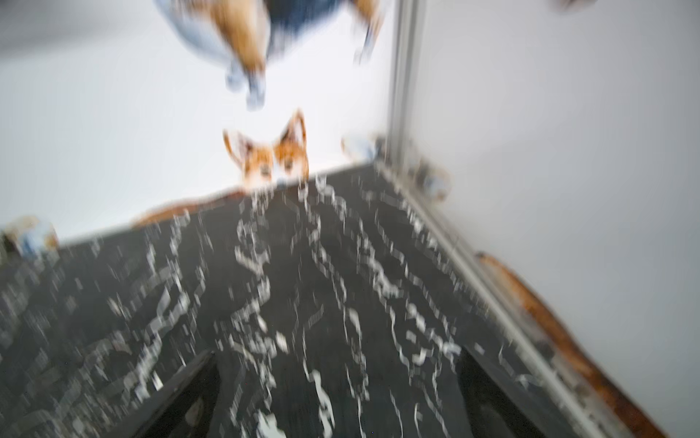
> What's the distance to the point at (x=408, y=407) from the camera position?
About 0.230 metres.
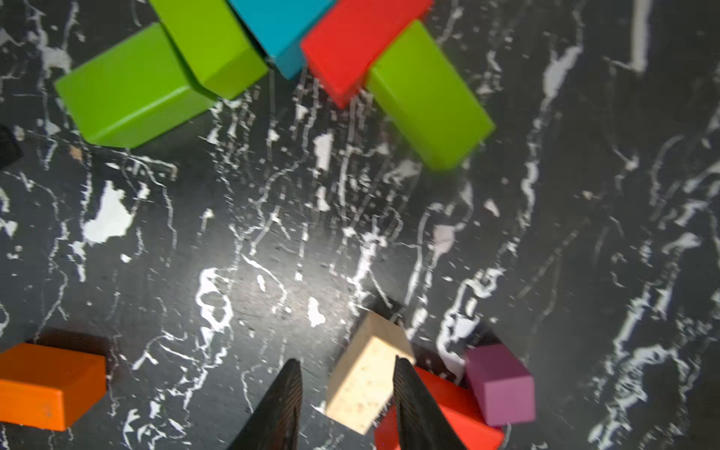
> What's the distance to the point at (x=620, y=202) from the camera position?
About 0.160 metres.
